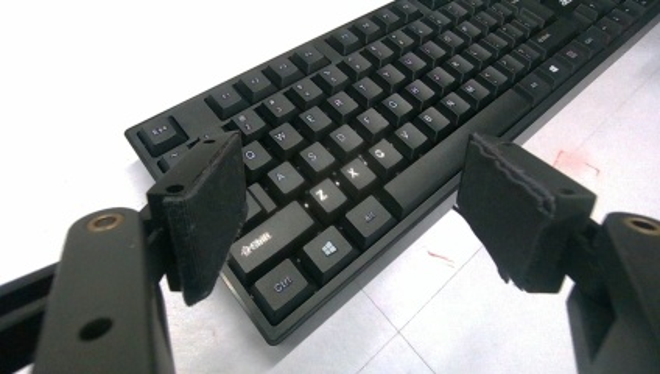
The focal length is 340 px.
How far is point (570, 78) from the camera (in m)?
0.216
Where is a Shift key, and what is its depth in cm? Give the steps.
Pixel: (265, 246)
Opposite edges: (234, 270), (307, 213)
Size in the image = sqrt((307 - 234)**2 + (270 - 213)**2) = 93 px
Actual size ~ 3.8 cm
Distance = focal length * actual size / size in the image = 340 * 3.8 / 93 = 13.9 cm
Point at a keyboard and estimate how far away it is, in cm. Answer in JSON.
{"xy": [355, 112], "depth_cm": 18.3}
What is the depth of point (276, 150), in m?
0.167
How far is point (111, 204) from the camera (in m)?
0.166
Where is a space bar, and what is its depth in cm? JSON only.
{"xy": [430, 173], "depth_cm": 16.7}
